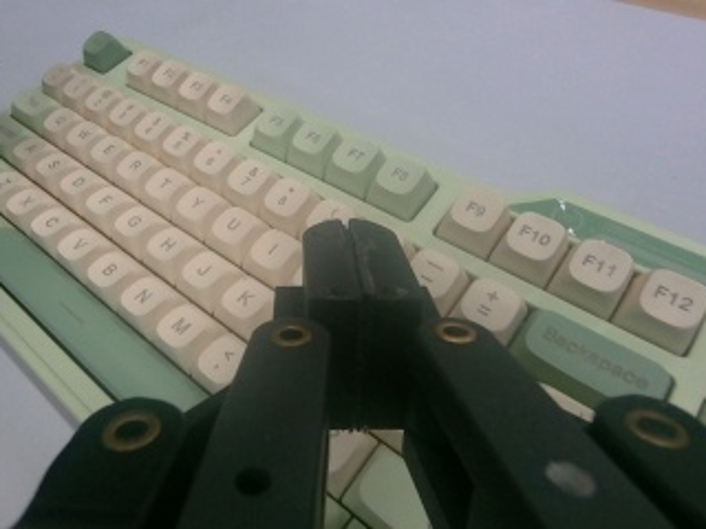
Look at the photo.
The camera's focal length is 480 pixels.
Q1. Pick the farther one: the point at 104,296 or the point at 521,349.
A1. the point at 104,296

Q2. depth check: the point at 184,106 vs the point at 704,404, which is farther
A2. the point at 184,106

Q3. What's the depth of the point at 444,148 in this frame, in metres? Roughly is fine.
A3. 0.23 metres

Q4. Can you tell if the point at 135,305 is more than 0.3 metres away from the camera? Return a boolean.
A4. false

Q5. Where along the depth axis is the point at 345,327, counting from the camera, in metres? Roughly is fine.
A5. 0.08 metres

